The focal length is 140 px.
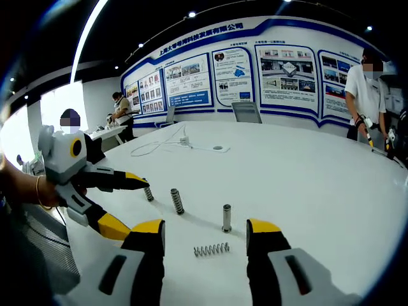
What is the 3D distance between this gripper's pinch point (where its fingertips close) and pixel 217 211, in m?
0.13

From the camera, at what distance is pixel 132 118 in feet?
7.32

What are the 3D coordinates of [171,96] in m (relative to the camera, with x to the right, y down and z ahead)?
(-0.775, -1.369, 2.706)

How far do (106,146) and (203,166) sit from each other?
293.6 cm

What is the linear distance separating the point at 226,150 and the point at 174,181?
250 mm

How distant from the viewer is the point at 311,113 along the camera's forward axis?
1473 millimetres

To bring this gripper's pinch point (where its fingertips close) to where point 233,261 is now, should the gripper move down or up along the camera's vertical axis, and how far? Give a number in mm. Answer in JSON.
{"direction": "down", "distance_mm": 86}

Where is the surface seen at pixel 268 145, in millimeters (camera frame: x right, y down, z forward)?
(270, -53, 537)

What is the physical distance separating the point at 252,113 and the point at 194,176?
143.7 centimetres

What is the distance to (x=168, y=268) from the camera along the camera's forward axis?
0.14m

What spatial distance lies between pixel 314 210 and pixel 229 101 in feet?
7.29

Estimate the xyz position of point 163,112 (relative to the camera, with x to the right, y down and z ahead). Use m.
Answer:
(-1.077, -1.104, 3.061)

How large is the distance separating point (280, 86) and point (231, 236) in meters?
2.11

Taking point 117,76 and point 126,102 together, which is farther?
point 117,76

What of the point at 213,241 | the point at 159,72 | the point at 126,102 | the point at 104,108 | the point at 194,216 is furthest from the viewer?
the point at 104,108

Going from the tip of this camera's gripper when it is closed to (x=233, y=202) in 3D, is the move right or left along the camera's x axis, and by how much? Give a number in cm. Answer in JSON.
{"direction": "right", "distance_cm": 5.1}

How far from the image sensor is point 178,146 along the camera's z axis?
0.62 m

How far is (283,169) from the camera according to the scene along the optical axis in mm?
351

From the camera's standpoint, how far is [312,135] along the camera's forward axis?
2.105ft

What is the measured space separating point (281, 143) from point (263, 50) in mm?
1870

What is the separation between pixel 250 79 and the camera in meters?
1.77

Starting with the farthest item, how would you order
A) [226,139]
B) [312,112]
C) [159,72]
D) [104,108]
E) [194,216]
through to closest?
1. [104,108]
2. [159,72]
3. [312,112]
4. [226,139]
5. [194,216]

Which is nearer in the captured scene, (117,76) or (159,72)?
(159,72)

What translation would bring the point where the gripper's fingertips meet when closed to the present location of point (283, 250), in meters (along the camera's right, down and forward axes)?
(0.035, -0.014, -0.078)

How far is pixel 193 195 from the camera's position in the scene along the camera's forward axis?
0.30 metres

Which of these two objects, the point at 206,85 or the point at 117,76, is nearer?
the point at 206,85

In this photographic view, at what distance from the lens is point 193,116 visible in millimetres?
2660
